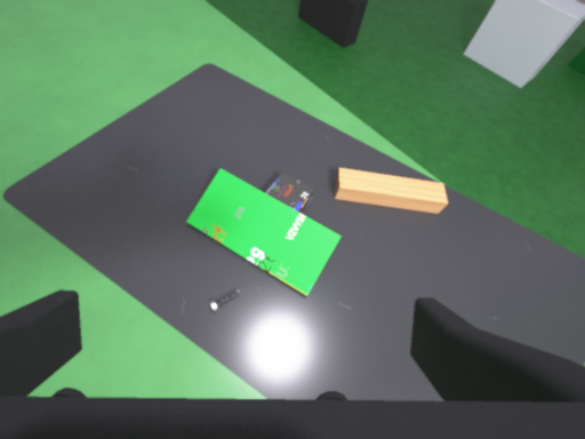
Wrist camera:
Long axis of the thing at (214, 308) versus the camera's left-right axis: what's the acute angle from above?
35 deg
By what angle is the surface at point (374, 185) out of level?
1 deg
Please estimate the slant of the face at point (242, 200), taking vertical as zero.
65 deg
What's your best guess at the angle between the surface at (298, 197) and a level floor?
1 deg
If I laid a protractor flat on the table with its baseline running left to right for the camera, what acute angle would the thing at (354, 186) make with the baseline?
5 deg
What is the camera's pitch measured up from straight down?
33 deg
